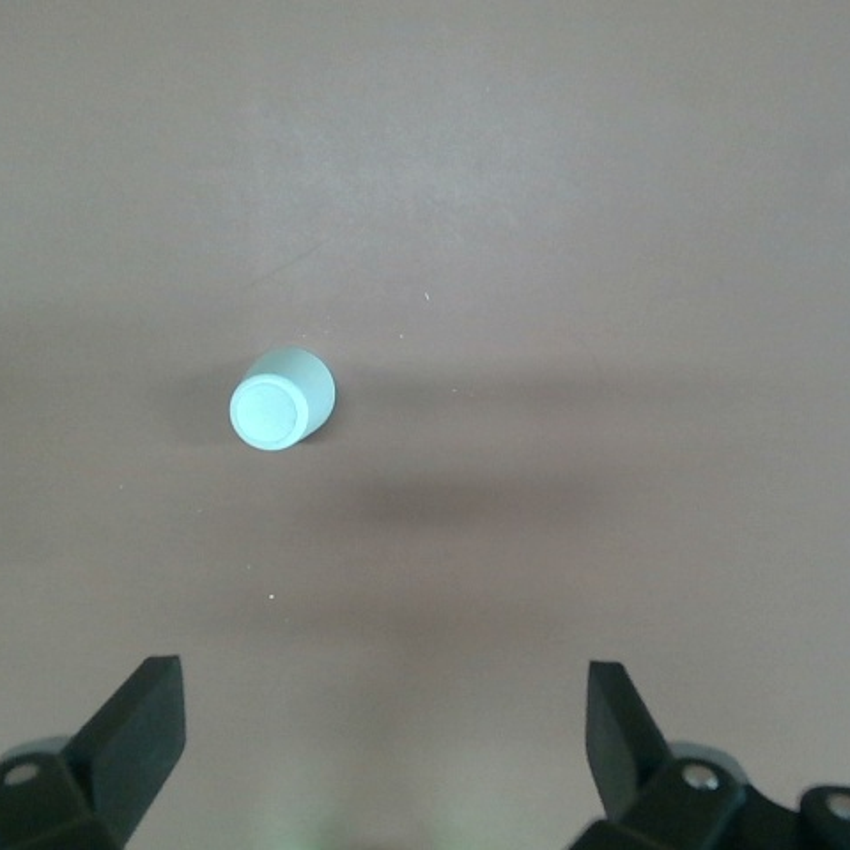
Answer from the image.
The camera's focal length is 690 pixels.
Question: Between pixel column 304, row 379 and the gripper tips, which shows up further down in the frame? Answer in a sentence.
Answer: The gripper tips are further down in the frame.

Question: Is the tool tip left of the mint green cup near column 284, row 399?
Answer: no

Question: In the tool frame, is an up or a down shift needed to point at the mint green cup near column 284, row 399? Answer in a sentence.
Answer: In gripper coordinates, pointing straight at the mint green cup near column 284, row 399 requires the gripper to move up.

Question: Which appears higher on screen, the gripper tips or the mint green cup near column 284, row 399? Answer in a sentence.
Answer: The mint green cup near column 284, row 399 is higher in the picture.

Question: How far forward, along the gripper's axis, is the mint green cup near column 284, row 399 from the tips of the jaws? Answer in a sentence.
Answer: The remaining forward travel before the fingers are even with the mint green cup near column 284, row 399 is 32.6 cm.

